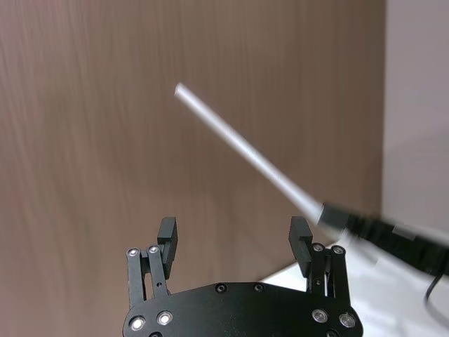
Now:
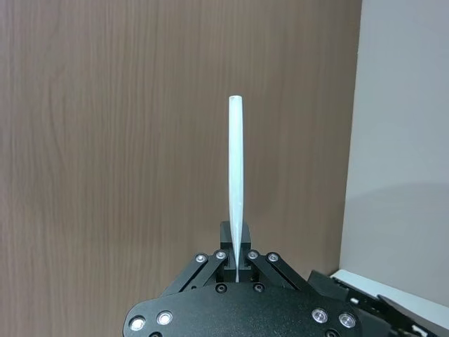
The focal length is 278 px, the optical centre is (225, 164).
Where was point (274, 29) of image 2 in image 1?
out of view
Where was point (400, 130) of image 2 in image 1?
out of view
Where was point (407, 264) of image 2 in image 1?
out of view
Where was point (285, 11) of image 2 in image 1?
out of view
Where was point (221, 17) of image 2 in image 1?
out of view
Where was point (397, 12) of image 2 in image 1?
out of view
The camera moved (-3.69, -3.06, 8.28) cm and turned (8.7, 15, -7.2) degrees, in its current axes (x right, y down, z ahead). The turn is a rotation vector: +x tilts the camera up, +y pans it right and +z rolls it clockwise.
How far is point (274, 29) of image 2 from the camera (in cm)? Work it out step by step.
Same point in image 1: out of view, so can't triangulate
Depth ≈ 45.0 cm
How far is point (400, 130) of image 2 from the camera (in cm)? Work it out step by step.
Same point in image 1: out of view, so can't triangulate
Depth ≈ 59.6 cm
